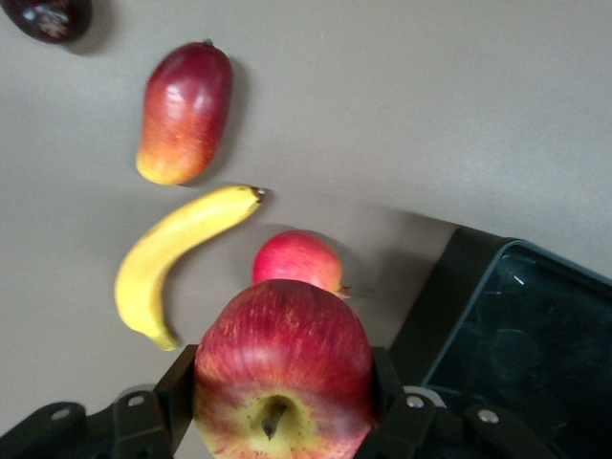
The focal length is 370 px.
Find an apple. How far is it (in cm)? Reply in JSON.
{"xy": [284, 367], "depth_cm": 11.8}
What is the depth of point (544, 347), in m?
0.38
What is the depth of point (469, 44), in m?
0.32
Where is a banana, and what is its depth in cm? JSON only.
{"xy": [177, 251], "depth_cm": 32.9}
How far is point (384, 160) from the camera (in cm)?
34.1
